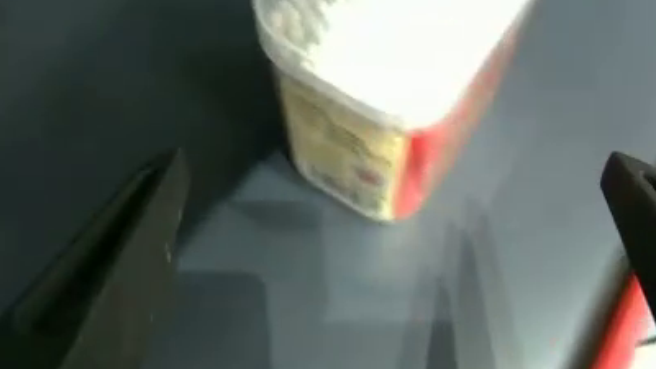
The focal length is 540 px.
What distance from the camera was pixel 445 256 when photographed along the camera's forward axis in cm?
19.4

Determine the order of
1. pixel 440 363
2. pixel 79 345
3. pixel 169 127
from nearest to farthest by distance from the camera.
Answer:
pixel 79 345 → pixel 440 363 → pixel 169 127

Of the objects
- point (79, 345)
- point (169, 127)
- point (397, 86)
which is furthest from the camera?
point (169, 127)

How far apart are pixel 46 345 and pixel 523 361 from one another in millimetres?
152

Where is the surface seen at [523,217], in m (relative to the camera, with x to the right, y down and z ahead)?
(0.073, 0.012, 0.197)

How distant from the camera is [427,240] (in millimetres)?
198

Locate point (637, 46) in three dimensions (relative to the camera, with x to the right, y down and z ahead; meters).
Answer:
(0.134, -0.060, 0.226)

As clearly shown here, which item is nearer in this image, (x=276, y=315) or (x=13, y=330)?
(x=13, y=330)

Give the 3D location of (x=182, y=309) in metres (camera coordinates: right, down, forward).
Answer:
(-0.052, 0.046, 0.198)

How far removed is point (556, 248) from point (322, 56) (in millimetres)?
116

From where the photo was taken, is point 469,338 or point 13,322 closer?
point 13,322

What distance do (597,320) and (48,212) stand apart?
21.7 centimetres

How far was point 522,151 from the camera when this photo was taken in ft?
0.681

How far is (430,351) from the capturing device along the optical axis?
0.594 feet

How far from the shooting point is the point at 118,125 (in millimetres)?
238

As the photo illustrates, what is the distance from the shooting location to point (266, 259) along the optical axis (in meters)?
0.202

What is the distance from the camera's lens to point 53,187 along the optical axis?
0.228 meters

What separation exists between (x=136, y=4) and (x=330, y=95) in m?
0.171

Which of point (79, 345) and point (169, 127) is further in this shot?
point (169, 127)

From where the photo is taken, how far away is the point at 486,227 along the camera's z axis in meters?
0.197

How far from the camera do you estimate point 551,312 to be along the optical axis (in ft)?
0.609

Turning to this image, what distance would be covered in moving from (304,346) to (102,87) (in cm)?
14.9
